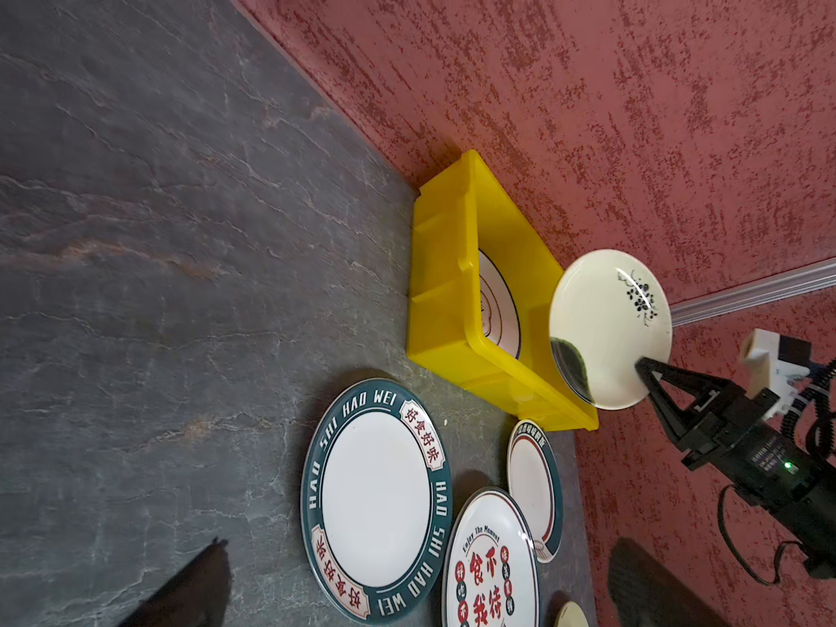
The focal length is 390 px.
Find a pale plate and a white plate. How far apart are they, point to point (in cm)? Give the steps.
Pale plate: pixel (609, 306), depth ≈ 41.2 cm
White plate: pixel (498, 306), depth ≈ 56.4 cm
Gap across the image ≈ 8.8 cm
Depth gap = 56.4 - 41.2 = 15.2 cm
Distance = √(gap across the image² + depth gap²) = √(8.8² + 15.2²) = 17.6 cm
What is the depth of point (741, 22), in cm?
37.0
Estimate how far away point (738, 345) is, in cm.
73.8
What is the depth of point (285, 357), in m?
0.302
